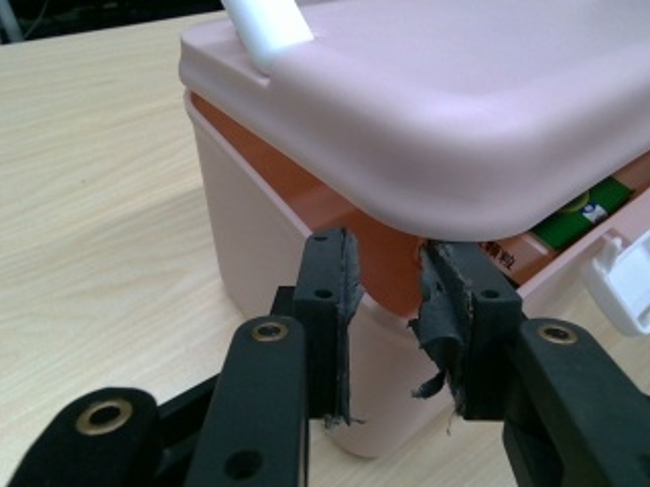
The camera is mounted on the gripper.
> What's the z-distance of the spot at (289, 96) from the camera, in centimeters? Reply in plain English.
Measured from the camera, the spot at (289, 96) is 12.7 cm away.
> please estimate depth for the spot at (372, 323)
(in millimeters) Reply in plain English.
Looking through the camera, the spot at (372, 323) is about 115 mm away.
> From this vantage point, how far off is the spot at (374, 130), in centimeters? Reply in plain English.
The distance from the camera to the spot at (374, 130) is 9.7 cm.
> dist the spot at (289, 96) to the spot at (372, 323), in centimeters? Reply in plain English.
The direct distance between the spot at (289, 96) and the spot at (372, 323) works out to 6.8 cm.
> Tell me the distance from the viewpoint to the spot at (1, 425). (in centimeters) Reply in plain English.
Relative to the camera, the spot at (1, 425) sits at a depth of 21.2 cm.
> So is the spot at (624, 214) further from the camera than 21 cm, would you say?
no
